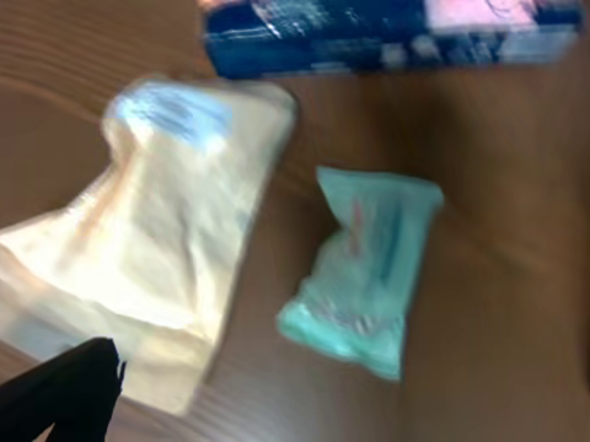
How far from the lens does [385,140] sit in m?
0.304

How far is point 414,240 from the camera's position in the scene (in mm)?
243

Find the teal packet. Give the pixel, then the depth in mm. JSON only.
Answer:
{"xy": [363, 270], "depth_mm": 234}

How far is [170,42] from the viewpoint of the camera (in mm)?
337

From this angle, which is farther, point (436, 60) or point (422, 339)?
point (436, 60)

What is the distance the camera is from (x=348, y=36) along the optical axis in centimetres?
27.7

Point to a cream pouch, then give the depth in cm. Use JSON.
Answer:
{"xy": [139, 233], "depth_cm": 25.0}

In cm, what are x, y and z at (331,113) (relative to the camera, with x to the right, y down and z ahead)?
(2.9, -8.4, 31.2)

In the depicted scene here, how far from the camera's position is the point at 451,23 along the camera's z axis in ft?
0.877

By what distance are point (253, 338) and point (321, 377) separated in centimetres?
5.2

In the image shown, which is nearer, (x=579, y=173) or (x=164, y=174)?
(x=164, y=174)

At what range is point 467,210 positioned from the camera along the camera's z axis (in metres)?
0.286

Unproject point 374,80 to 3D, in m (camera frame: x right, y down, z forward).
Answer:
(0.064, -0.113, 0.318)

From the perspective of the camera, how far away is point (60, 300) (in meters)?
0.257

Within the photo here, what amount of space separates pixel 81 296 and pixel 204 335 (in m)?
0.081

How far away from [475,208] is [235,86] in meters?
0.194

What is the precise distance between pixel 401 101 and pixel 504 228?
12.5cm

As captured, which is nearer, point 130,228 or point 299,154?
point 130,228

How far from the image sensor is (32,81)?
13.17 inches
